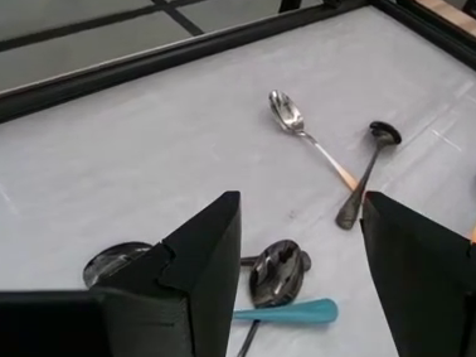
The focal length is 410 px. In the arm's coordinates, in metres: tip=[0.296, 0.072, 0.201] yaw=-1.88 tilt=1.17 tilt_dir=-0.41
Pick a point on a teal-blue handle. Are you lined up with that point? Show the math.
Teal-blue handle: at (317, 312)
Spot straight below the gripper: below the picture
Error right in the picture ≈ 0.078 m
Error up in the picture ≈ 0.063 m
Picture right, in the arm's axes = (cos(yaw), sin(yaw)) = (cos(-1.88), sin(-1.88)) = (-0.304, -0.953)
Picture up, in the arm's axes = (-sin(yaw), cos(yaw)) = (0.953, -0.304)
Move = error right * picture right + error up * picture up = 0.078 * (-0.304, -0.953) + 0.063 * (0.953, -0.304) = (0.036, -0.093) m
Target = tip + move = (0.296, 0.072) + (0.036, -0.093) = (0.332, -0.021) m
Length of the move = sqrt(0.036^2 + (-0.093)^2) = 0.100 m
Lined up (within 0.02 m)? 0.100 >= 0.02, so no
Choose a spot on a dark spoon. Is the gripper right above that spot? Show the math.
Dark spoon: at (384, 134)
Spot straight below the gripper: below the picture
Error right in the picture ≈ 0.174 m
Error up in the picture ≈ 0.272 m
Picture right, in the arm's axes = (cos(yaw), sin(yaw)) = (cos(-1.88), sin(-1.88)) = (-0.304, -0.953)
Picture up, in the arm's axes = (-sin(yaw), cos(yaw)) = (0.953, -0.304)
Move = error right * picture right + error up * picture up = 0.174 * (-0.304, -0.953) + 0.272 * (0.953, -0.304) = (0.206, -0.249) m
Target = tip + move = (0.296, 0.072) + (0.206, -0.249) = (0.502, -0.177) m
Length of the move = sqrt(0.206^2 + (-0.249)^2) = 0.323 m
Lined up (within 0.02 m)? 0.323 >= 0.02, so no
